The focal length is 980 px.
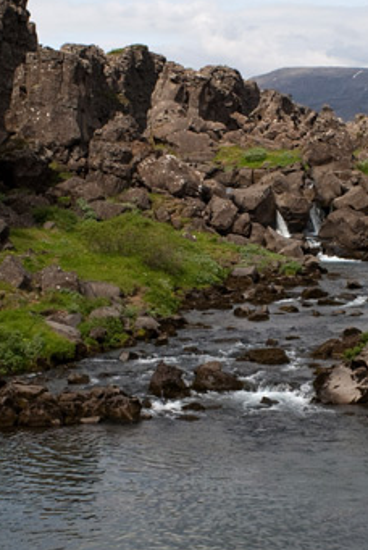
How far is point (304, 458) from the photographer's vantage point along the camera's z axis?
36.2m

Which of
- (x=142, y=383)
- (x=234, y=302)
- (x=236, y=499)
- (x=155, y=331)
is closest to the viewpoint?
(x=236, y=499)

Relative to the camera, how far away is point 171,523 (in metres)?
29.7

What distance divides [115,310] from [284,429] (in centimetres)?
2143

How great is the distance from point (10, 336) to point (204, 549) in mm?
25488

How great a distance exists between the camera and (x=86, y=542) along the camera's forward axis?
91.8 feet

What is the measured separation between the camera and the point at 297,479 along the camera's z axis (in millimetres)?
33723

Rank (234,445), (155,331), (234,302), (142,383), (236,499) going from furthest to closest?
(234,302) > (155,331) > (142,383) > (234,445) > (236,499)

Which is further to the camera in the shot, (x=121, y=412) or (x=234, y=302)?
(x=234, y=302)

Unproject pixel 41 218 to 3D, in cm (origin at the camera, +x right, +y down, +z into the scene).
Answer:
(-1158, -453, 8099)

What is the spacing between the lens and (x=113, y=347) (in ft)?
182

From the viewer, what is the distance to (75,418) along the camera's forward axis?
41.4 meters

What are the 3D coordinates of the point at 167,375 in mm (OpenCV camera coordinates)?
(-791, 4747, 46110)

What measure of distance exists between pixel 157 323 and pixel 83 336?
5995 mm

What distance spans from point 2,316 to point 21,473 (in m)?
19.9

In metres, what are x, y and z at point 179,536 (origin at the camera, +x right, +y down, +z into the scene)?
(-0.12, 7.72, 28.54)

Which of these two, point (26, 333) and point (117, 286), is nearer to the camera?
point (26, 333)

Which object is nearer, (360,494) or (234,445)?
(360,494)

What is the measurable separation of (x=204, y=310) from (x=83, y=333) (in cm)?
1326

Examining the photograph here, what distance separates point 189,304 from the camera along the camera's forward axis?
68.3 meters

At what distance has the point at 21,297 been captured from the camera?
189ft

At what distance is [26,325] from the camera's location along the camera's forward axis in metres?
52.9

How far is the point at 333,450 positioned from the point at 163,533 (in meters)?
10.4
